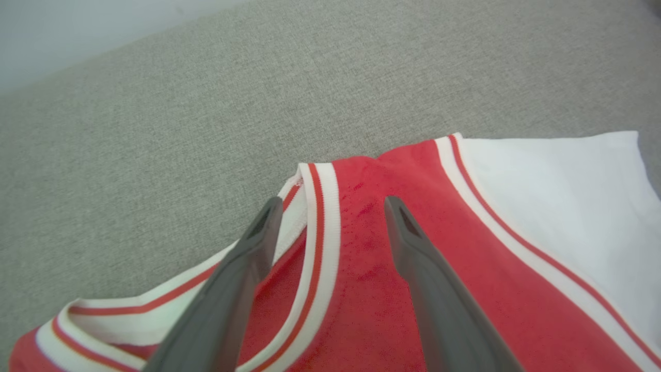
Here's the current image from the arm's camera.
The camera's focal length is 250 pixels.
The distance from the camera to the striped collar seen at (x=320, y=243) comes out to 11.8cm.
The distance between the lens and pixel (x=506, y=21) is 18.7cm.
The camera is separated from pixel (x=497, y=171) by 14.2cm.
